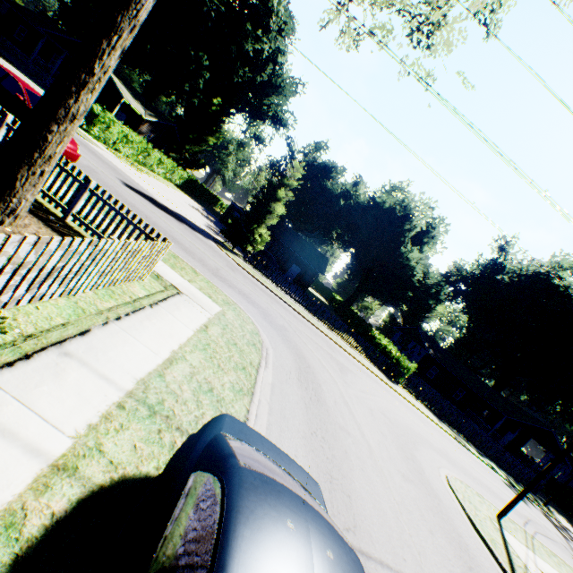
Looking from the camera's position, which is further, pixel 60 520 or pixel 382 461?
pixel 382 461

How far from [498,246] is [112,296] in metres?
73.0

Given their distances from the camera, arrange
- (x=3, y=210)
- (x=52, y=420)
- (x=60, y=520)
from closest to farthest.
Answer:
1. (x=60, y=520)
2. (x=52, y=420)
3. (x=3, y=210)

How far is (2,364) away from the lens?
3205 mm

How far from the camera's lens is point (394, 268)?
39.5 m

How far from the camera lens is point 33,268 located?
3.79 m

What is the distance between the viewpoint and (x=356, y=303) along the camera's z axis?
7775 cm

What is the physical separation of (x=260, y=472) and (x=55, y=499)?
187 cm

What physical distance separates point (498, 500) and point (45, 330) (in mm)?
21163

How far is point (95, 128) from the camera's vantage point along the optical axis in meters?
22.8

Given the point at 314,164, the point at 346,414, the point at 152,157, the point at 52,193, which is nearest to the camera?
the point at 52,193

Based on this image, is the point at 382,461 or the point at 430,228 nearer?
the point at 382,461

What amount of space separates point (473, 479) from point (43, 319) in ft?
65.0

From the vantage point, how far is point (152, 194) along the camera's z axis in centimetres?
2022

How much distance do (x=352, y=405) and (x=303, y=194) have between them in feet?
166

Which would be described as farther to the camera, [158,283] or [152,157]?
[152,157]

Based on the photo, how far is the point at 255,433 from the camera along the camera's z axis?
3439 millimetres

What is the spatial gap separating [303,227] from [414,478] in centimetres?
5489

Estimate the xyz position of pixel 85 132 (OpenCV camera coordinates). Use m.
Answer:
(-15.70, -11.99, 22.38)

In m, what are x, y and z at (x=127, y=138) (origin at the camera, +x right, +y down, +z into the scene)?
(-14.53, -13.55, 26.20)

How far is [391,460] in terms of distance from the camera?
364 inches

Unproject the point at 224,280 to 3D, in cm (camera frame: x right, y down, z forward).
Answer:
(-302, -28, 1391)

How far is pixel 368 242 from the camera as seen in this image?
134 ft
